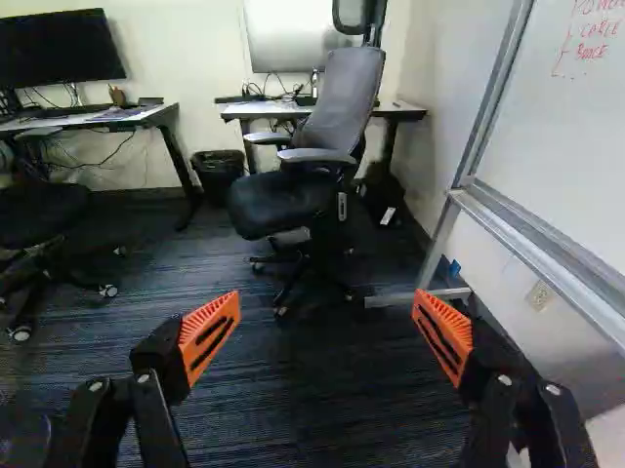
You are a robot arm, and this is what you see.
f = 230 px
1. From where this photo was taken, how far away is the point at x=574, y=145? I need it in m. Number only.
0.447
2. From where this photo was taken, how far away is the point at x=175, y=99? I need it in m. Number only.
1.695
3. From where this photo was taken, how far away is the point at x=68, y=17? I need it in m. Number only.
1.188
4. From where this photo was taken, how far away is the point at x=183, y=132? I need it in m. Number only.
1.837
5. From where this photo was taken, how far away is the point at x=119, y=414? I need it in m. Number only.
0.100
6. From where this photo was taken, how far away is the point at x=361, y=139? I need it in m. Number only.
0.886
